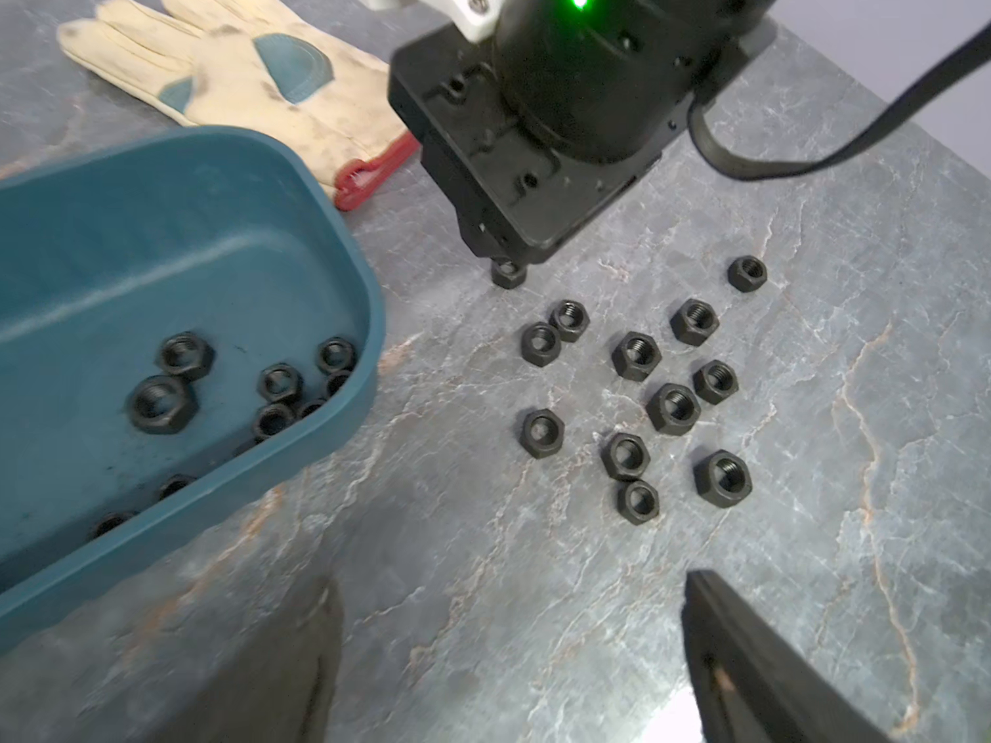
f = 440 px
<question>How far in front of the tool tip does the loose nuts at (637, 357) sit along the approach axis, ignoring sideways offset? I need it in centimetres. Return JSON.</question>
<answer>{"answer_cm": 16.7}</answer>
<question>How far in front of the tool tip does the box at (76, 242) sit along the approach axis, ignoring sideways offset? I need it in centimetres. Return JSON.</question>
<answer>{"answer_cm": 15.0}</answer>
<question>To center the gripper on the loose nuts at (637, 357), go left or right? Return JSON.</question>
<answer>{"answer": "right"}</answer>
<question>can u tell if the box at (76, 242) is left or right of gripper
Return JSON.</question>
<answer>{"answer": "left"}</answer>
